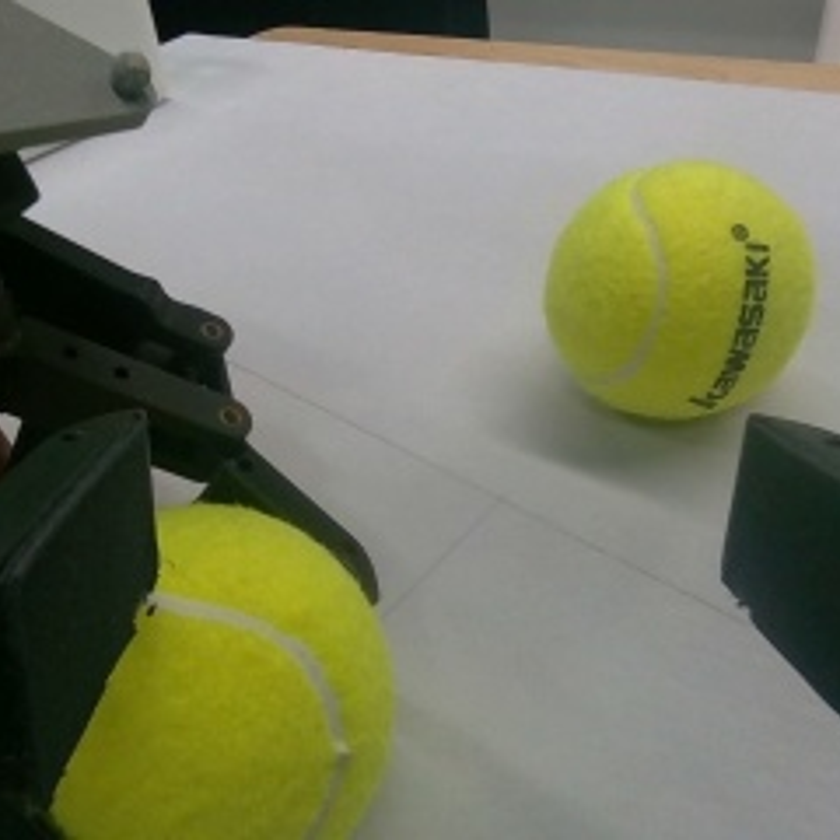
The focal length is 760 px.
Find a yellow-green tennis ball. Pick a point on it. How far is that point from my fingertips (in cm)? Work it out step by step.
Where the fingertips would meet: pixel (429, 478), depth ≈ 11.2 cm
Yellow-green tennis ball: pixel (684, 257), depth ≈ 17.2 cm
Ahead = object depth − fingertip depth = 17.2 − 11.2 = 6.0 cm
Right of the fingertips ≈ 6.3 cm
Down from the fingertips ≈ -4.6 cm
Total distance = √(ahead² + right² + down²) = √(6.0² + 6.3² + (-4.6)²) = 9.8 cm
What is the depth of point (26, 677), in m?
0.064
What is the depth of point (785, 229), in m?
0.176
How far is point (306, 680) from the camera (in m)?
0.114
